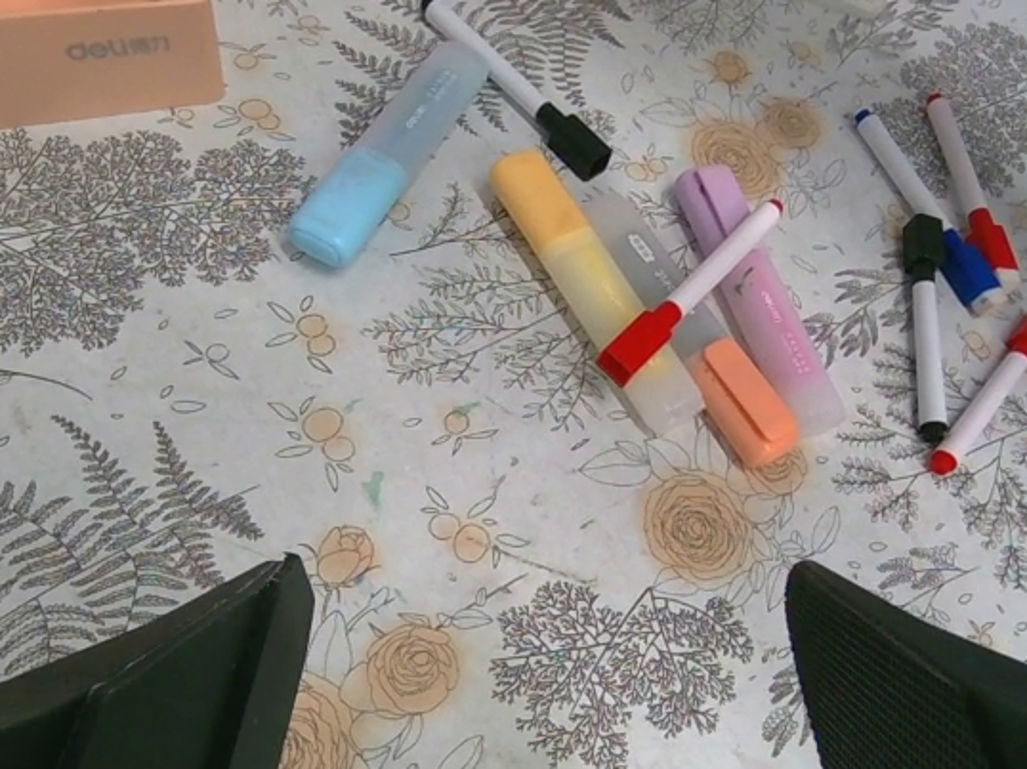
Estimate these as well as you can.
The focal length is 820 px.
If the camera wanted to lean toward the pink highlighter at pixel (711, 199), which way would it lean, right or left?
Right

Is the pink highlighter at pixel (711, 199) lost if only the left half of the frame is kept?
Yes

